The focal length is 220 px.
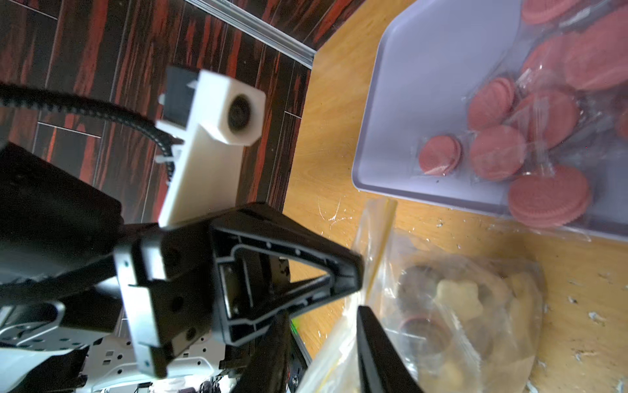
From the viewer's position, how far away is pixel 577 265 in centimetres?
15.2

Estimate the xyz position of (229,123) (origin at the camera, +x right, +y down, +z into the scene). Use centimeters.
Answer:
(-4.7, -3.5, 11.6)

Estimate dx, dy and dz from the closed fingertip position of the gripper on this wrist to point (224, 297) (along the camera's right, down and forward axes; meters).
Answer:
(-0.052, 0.002, 0.024)

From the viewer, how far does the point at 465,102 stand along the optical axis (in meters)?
0.240

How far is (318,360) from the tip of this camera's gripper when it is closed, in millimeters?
41

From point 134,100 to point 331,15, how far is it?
1.917 ft

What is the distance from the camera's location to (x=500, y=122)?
0.194 m

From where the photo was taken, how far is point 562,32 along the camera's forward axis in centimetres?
16.8

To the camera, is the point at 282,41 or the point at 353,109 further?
the point at 282,41

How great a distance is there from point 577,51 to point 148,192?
838 millimetres

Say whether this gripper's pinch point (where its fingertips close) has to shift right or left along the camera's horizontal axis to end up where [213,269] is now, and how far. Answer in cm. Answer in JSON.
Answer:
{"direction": "left", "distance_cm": 5.7}

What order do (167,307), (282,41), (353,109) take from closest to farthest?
(167,307) → (353,109) → (282,41)

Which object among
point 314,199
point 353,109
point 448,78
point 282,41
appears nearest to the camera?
point 448,78

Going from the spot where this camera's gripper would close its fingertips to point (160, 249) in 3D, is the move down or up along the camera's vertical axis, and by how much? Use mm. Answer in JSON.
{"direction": "up", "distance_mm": 28}

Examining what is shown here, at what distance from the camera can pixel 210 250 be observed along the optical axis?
119mm

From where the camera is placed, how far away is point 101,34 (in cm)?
56.2

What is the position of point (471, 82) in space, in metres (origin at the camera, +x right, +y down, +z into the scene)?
(0.167, -0.113, 0.238)

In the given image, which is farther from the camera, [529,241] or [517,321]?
[529,241]

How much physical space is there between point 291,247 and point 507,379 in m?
0.178

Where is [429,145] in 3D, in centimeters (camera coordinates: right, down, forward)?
(13.2, -5.4, 26.1)

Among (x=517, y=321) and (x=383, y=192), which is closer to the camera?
(x=517, y=321)

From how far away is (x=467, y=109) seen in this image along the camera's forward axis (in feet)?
0.773

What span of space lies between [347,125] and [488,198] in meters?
0.304

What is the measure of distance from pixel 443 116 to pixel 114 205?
31.6cm

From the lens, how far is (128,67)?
1.941 feet

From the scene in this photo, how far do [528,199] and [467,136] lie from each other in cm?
8.1

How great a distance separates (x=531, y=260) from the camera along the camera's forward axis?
0.569ft
